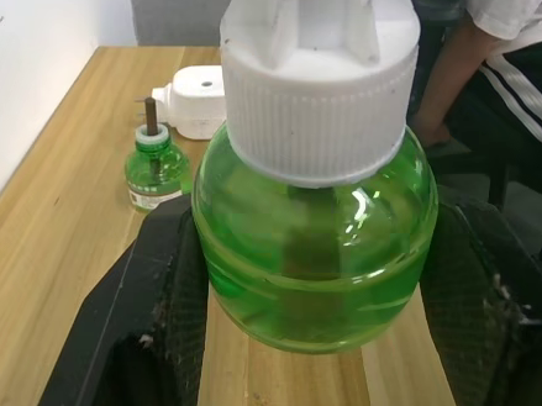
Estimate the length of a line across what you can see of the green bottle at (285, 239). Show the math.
Physical size ≈ 3.6 cm
Endpoints: (200, 237), (429, 243)
Apparent size = sqrt((429 - 200)^2 + (243 - 237)^2) = 229 px
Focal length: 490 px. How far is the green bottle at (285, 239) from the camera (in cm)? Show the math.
Distance = focal length * physical size / apparent size = 490 * 3.6 / 229 = 7.7 cm
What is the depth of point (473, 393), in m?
0.069
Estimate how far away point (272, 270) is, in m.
0.072
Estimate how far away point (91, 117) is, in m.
0.483
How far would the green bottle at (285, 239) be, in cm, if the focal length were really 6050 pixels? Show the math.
Distance = focal length * physical size / apparent size = 6050 * 3.6 / 229 = 95.1 cm
